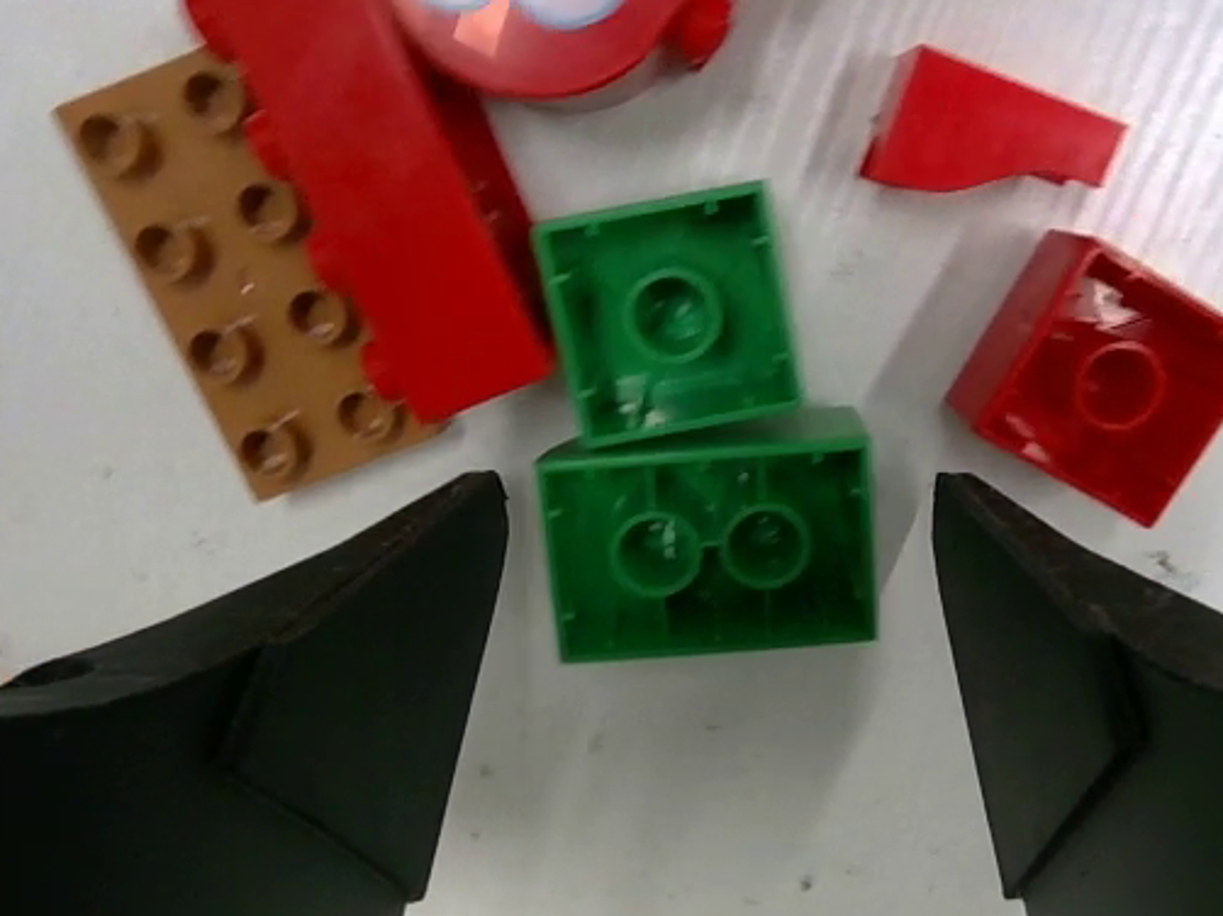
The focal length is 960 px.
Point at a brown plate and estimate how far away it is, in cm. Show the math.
Location: (208, 278)
Opposite edges: (145, 70), (352, 471)
Apparent size = √((352 − 145)² + (471 − 70)²) = 451 px
Actual size ≈ 6.3 cm
Distance = focal length × actual size / apparent size = 960 × 6.3 / 451 = 13.4 cm
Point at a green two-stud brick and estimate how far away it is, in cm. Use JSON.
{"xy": [707, 534], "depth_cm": 13.9}
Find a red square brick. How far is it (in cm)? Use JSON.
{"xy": [1109, 376], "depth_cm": 13.6}
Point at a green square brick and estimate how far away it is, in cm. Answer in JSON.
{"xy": [671, 308], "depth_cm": 13.3}
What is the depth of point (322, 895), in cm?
9.0
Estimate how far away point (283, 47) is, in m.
0.112
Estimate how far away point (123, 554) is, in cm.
15.7
